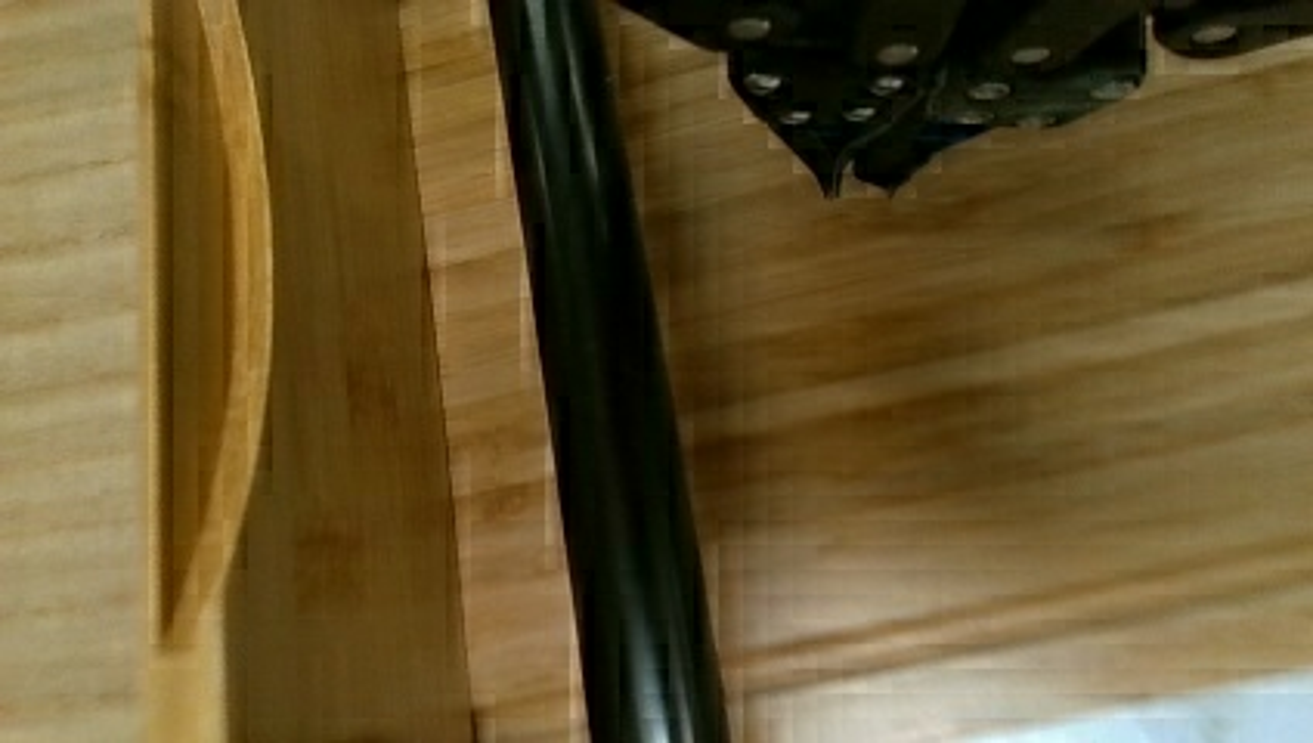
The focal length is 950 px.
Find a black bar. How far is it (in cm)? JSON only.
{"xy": [654, 695], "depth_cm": 14.5}
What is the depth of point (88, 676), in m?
0.22
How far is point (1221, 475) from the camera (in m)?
0.20
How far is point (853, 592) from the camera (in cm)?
20.5
